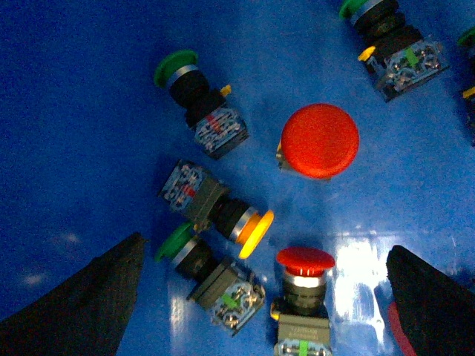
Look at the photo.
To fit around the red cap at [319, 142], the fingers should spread 3.6 cm.
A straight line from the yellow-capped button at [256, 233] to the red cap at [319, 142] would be 7.3 cm long.
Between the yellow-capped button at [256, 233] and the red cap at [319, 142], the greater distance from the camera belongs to the yellow-capped button.
